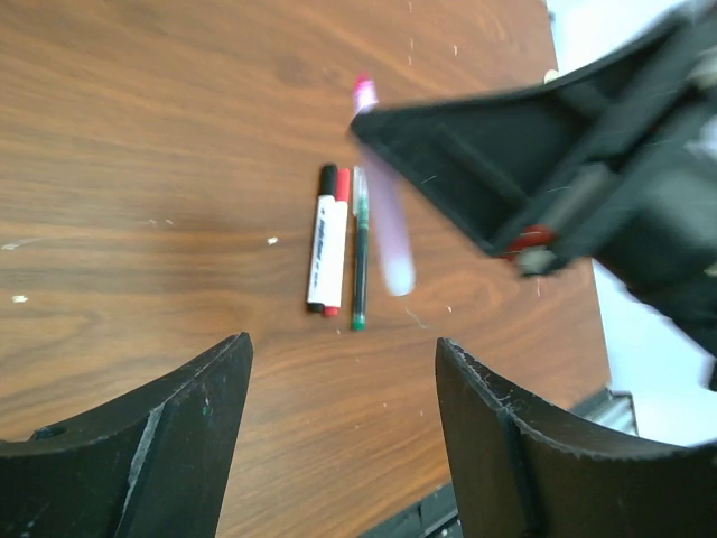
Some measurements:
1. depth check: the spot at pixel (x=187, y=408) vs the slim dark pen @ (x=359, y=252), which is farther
The slim dark pen @ (x=359, y=252)
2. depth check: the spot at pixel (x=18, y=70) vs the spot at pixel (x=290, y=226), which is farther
The spot at pixel (x=290, y=226)
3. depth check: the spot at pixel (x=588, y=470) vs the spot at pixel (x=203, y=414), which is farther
The spot at pixel (x=203, y=414)
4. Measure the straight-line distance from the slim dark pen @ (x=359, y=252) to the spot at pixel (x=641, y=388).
66.9 cm
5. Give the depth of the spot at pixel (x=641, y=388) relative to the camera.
76.3 cm
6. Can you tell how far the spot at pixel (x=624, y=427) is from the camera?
74.1 cm
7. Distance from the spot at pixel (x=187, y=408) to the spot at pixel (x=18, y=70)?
23.6 cm
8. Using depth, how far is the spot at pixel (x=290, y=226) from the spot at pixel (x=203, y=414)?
23.8 cm
